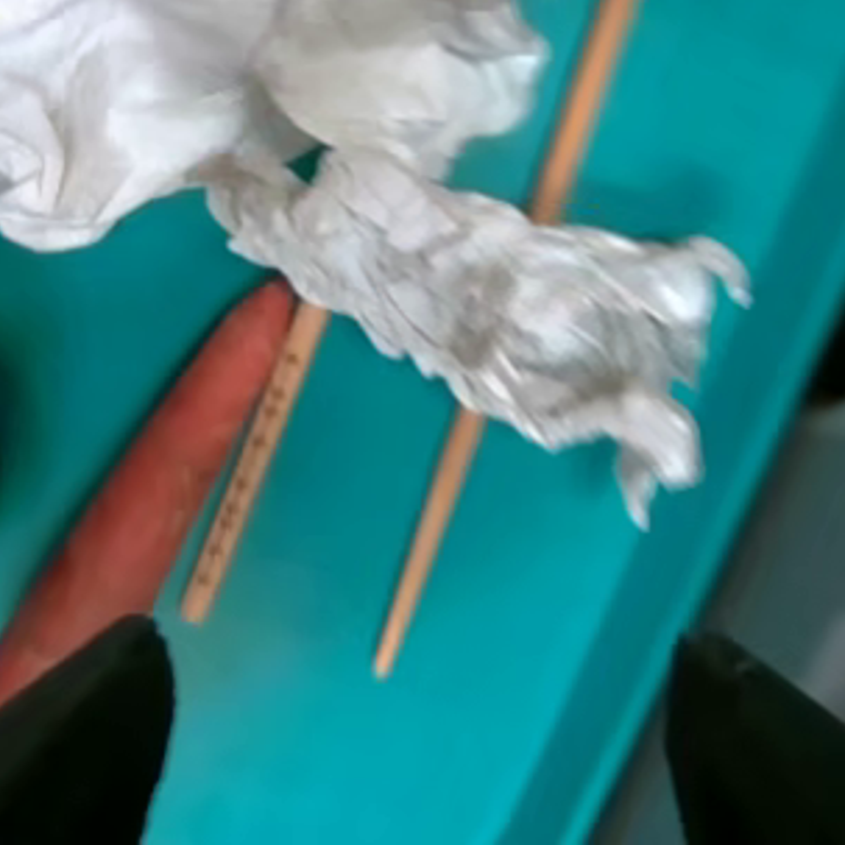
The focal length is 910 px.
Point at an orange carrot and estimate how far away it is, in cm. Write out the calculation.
Location: (96, 589)
Opposite edges: (107, 483), (183, 534)
Span in pixels = √((183 - 107)² + (534 - 483)²) = 92 px
Real span ≈ 2.1 cm
Depth = focal length × real span / span in pixels = 910 × 2.1 / 92 = 20.8 cm
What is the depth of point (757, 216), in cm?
22.7
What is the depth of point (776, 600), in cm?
21.7
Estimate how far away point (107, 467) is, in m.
0.218
